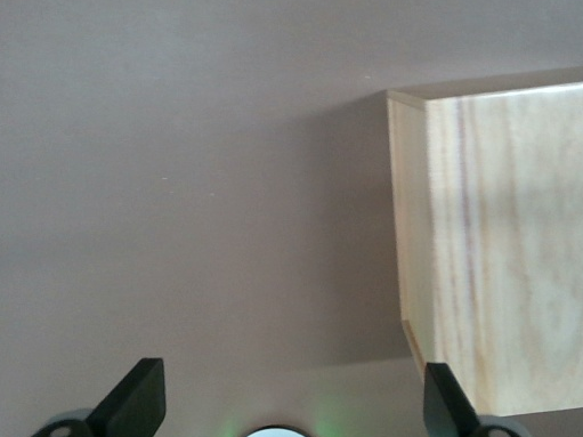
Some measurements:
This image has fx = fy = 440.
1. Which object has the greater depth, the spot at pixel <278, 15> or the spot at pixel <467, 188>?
The spot at pixel <278, 15> is the farther one.
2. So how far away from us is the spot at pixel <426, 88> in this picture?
I'd estimate 50.8 cm.
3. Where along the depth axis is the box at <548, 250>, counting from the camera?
About 39.7 cm from the camera.
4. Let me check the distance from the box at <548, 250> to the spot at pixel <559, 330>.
9.1 cm or so.
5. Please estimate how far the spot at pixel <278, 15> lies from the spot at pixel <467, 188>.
That's roughly 32.2 cm.
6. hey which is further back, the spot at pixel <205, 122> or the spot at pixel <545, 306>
That's the spot at pixel <205, 122>.
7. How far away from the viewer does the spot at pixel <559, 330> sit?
42.3 cm from the camera.
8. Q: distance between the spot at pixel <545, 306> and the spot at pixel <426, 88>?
Roughly 27.2 cm.
